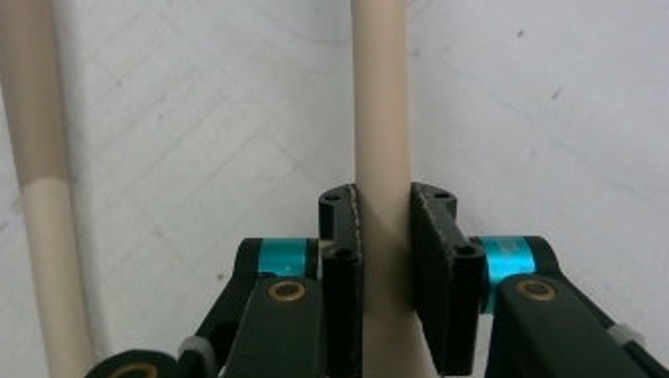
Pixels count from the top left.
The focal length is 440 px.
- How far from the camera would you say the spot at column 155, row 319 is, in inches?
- ~5.3 in
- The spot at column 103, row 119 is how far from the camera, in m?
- ~0.163 m
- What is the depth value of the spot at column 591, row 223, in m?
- ~0.121 m
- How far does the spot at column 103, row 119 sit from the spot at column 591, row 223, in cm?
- ~16.8 cm
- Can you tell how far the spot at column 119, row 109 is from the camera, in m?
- ~0.163 m
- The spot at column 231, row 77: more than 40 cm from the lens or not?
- nope
